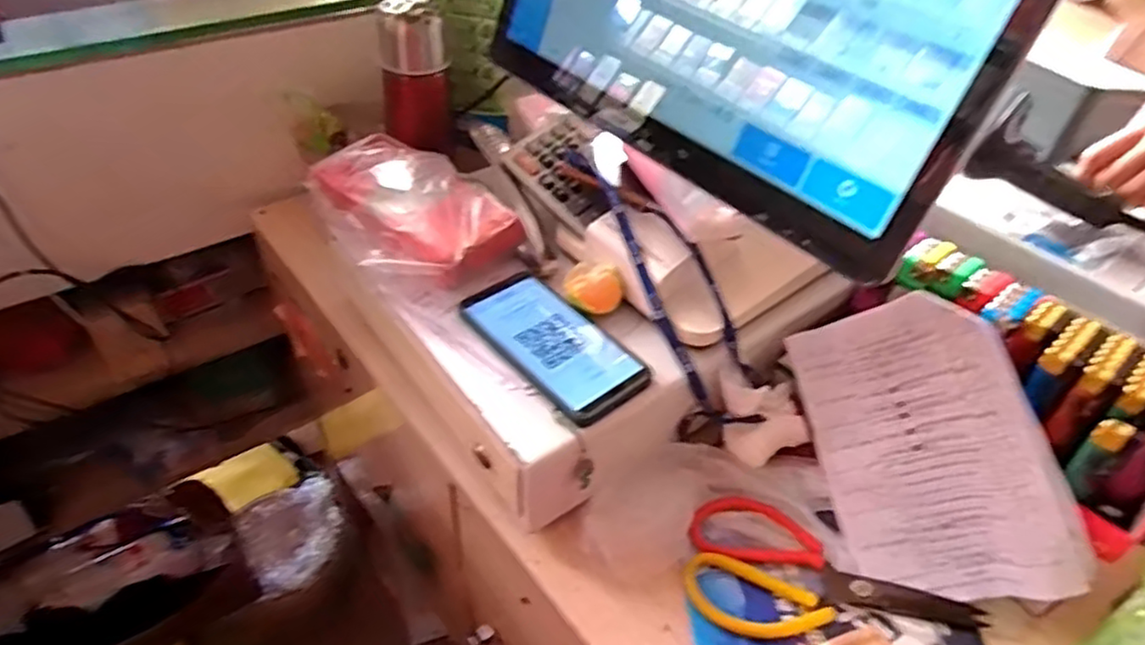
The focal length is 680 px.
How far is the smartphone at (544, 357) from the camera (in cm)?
50.8
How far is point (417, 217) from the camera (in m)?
0.56
